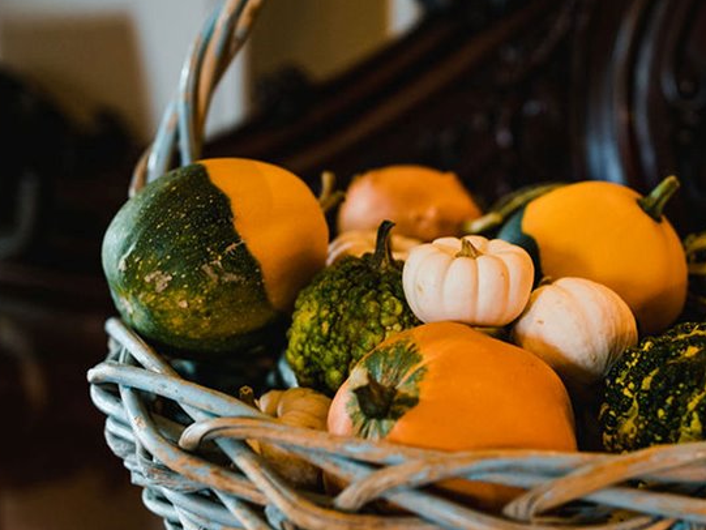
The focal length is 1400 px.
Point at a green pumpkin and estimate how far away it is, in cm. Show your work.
Position in the image: (213, 255)
Edge pixels: (114, 302), (320, 208)
Size in the image = √((320 - 114)² + (302 - 208)²) = 226 px
Actual size ≈ 11.6 cm
Depth = focal length · actual size / size in the image = 1400 · 11.6 / 226 = 71.9 cm
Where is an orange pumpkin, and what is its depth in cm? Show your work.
Position in the image: (454, 398)
Edge pixels: (345, 383), (572, 417)
Size in the image = √((572 - 345)² + (417 - 383)²) = 230 px
Actual size ≈ 9.8 cm
Depth = focal length · actual size / size in the image = 1400 · 9.8 / 230 = 59.7 cm
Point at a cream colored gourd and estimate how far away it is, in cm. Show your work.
Position in the image: (467, 281)
Edge pixels: (403, 281), (534, 281)
Size in the image = 534 - 403 = 131 px
Actual size ≈ 6.3 cm
Depth = focal length · actual size / size in the image = 1400 · 6.3 / 131 = 67.3 cm
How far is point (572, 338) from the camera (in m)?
0.665
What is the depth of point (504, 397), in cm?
59.7
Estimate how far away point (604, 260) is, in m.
0.720
